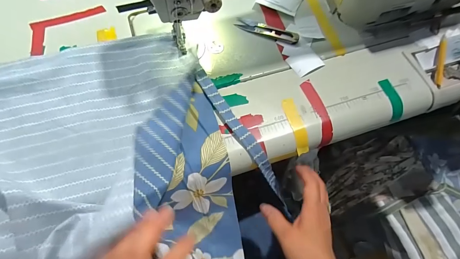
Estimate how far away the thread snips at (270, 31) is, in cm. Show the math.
Endpoints: (234, 23), (298, 42)
True span ≈ 10.3 cm
Span in pixels = √((298 - 234)² + (42 - 23)²) = 67 px
Focal length ≈ 260 px
Depth = focal length × true span / span in pixels = 260 × 10.3 / 67 = 40.0 cm
